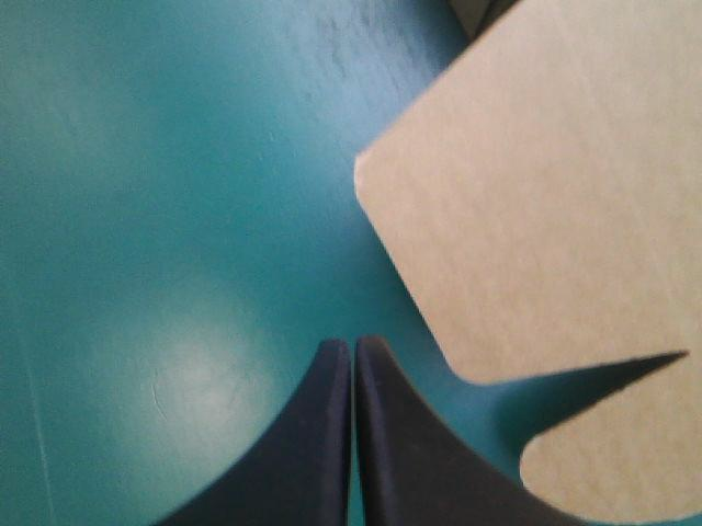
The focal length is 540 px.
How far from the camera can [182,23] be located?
1.005 feet

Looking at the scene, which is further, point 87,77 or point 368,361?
point 87,77

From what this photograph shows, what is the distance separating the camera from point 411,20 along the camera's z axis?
0.30m

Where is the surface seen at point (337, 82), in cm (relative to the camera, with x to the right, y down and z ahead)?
(-0.5, -8.5, 29.9)

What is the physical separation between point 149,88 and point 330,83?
0.10m

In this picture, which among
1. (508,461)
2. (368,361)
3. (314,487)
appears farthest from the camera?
(508,461)

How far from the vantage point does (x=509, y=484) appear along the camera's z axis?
0.07 meters

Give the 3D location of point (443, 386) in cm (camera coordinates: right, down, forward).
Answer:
(5.2, 8.1, 29.1)

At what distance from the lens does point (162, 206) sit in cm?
30.7

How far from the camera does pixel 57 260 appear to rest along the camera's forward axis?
311mm

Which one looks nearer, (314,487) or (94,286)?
(314,487)

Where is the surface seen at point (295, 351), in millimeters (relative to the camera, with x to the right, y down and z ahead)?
(-28, 64, 300)

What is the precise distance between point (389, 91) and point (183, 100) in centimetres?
11.5

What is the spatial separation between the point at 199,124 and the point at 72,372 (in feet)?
0.52

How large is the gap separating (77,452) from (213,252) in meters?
0.14

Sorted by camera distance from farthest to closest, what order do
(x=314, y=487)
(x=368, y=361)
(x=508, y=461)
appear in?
(x=508, y=461) → (x=368, y=361) → (x=314, y=487)

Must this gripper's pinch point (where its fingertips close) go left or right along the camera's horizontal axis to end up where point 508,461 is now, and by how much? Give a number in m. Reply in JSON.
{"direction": "right", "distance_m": 0.083}

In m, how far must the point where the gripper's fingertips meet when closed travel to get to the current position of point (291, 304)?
0.18

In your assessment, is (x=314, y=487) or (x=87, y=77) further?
(x=87, y=77)

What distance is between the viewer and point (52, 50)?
31.2 cm

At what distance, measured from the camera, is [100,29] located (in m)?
0.31

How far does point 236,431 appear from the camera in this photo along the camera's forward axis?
0.30 metres

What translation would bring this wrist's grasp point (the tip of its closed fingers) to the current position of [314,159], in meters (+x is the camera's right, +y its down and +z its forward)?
(-0.019, -0.074, 0.179)

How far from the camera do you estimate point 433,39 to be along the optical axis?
295mm

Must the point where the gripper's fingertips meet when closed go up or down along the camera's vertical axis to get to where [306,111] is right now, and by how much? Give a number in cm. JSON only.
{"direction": "up", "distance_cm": 10.1}

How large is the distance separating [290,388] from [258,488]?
0.791 feet

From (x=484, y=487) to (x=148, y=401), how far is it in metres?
0.28
